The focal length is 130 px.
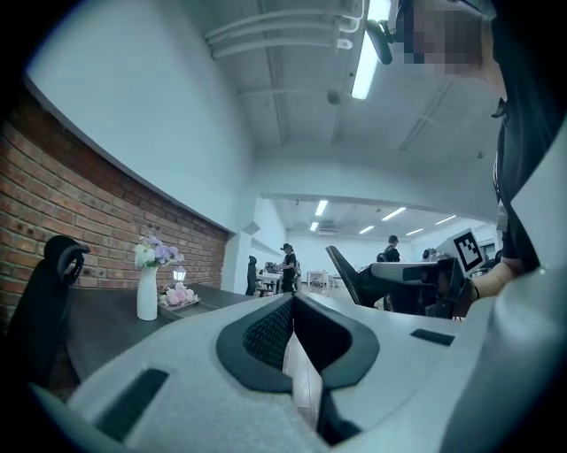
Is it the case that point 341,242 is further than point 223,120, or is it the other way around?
point 341,242

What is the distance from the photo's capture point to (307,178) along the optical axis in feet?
6.890

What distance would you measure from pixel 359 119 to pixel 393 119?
0.629 meters

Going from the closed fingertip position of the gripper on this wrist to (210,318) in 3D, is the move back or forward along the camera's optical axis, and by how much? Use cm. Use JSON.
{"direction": "back", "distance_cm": 4.4}

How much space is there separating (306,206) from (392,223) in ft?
11.931

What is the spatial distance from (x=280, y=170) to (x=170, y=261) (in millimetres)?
2072

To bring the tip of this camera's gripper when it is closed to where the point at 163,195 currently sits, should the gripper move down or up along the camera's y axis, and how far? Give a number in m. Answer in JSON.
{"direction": "up", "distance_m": 0.277}

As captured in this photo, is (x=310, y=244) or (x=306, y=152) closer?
(x=306, y=152)

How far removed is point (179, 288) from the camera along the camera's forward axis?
0.533 meters

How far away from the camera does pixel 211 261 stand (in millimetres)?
1457

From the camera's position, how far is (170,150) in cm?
67.7

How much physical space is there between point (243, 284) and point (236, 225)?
92.1 cm

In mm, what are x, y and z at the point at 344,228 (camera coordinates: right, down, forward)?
(2290, 61, 5158)

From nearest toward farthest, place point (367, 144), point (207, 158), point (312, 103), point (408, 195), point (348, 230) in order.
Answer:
point (207, 158) < point (312, 103) < point (408, 195) < point (367, 144) < point (348, 230)

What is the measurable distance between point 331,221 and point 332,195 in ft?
11.053

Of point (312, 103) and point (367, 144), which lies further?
point (367, 144)

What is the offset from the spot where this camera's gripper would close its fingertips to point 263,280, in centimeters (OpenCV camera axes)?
(-54.1, 114.4, 278.0)

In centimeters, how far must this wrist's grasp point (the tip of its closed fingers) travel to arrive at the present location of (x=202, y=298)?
101.4

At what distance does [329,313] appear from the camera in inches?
2.83

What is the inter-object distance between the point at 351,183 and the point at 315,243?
3672 millimetres

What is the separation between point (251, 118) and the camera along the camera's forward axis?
1.727 metres

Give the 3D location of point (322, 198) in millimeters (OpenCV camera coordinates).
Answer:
(589, -473, 2148)

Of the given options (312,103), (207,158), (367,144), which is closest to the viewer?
(207,158)

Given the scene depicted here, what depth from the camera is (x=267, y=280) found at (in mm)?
3010

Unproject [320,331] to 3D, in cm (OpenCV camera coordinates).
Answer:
(2.1, 6.6, 7.1)

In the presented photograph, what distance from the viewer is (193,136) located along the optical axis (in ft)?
2.790

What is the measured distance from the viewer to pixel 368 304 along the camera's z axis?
183mm
